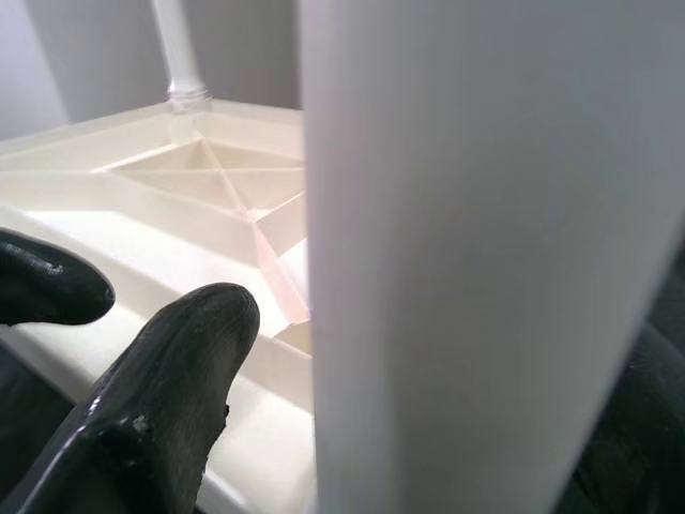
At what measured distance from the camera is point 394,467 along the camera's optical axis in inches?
2.51

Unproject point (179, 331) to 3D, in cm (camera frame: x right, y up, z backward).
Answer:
(-2.6, -1.3, -7.0)

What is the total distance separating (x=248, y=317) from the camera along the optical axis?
0.302 ft

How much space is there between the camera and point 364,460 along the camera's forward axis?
0.067 meters

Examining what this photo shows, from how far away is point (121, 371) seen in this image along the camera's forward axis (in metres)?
0.062

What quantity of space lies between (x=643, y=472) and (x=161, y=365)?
68mm

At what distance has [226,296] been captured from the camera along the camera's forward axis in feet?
0.285

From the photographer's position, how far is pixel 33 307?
113 mm

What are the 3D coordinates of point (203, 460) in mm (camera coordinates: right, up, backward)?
(-23, -36, -73)

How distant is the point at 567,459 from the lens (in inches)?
2.52

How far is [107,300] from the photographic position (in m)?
0.114

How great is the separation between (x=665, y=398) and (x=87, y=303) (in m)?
0.120

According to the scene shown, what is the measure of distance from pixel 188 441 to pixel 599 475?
0.061m

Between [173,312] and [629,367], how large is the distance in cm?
7.1

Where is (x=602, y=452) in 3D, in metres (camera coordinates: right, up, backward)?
(0.037, -0.029, -0.061)

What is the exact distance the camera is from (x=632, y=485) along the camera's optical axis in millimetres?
58
